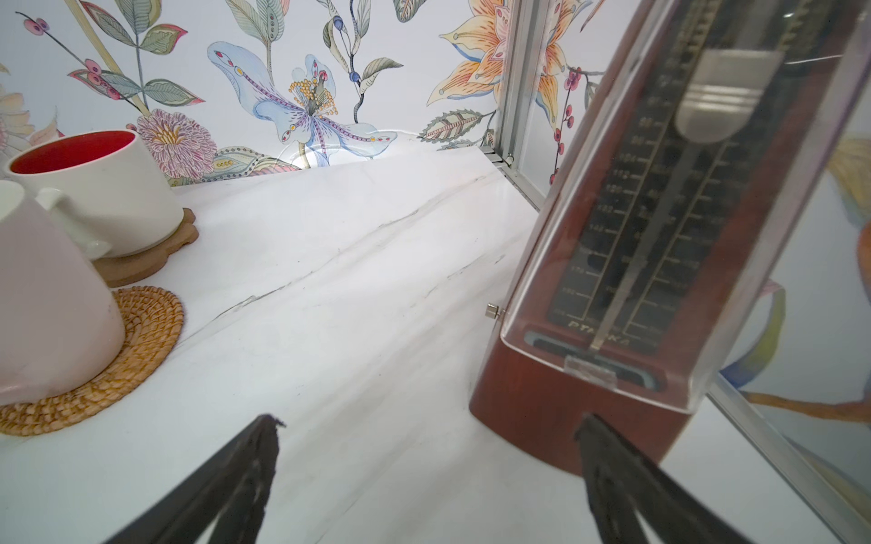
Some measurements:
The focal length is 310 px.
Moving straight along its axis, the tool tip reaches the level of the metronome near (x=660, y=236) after 3.3 centimetres.
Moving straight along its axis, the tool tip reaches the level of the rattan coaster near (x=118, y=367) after 8.6 centimetres.
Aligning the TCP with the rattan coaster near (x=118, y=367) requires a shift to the left.
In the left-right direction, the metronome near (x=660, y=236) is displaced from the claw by 7.8 centimetres to the right.
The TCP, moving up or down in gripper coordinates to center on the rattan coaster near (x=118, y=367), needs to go 6.1 centimetres down.
